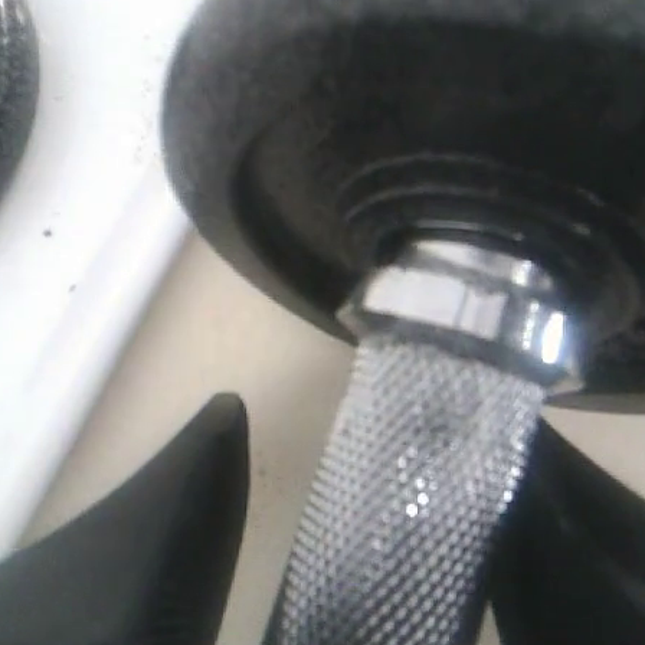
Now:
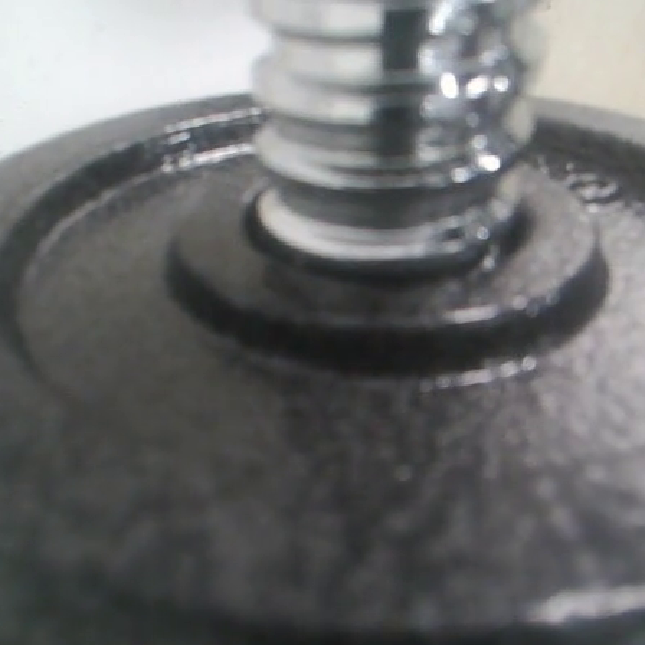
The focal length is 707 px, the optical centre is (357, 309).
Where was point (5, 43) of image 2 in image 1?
out of view
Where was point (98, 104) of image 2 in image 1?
out of view
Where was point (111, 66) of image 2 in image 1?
out of view
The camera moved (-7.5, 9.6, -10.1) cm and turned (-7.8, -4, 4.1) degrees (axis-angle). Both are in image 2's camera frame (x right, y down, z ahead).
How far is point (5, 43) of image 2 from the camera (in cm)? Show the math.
Same point in image 1: out of view, so can't triangulate
Depth ≈ 24.9 cm
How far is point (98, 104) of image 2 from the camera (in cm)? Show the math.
Same point in image 1: out of view, so can't triangulate
Depth ≈ 24.3 cm
